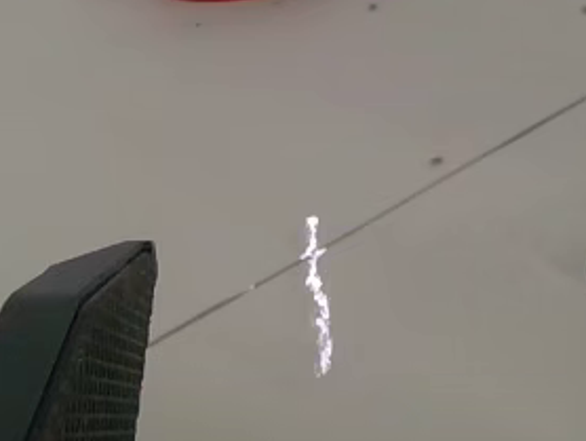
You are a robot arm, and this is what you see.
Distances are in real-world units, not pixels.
[INFO] point x=222, y=311 / point x=568, y=190 distance: 12.4 cm
[INFO] estimated depth of point x=41, y=340: 7.3 cm
[INFO] point x=222, y=311 depth estimate: 25.5 cm
[INFO] camera range to point x=270, y=334: 24.4 cm
[INFO] point x=412, y=165 vs point x=7, y=340 closest: Point x=7, y=340
